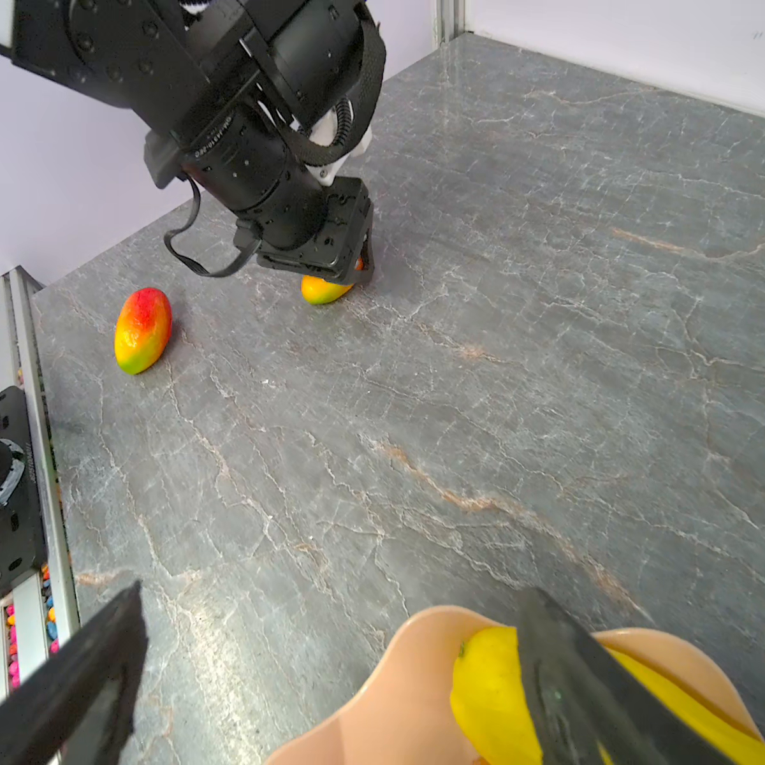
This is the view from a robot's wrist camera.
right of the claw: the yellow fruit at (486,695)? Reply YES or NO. YES
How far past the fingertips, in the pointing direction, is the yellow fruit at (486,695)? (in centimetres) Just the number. 2.9
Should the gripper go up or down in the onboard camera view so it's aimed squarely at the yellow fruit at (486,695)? down
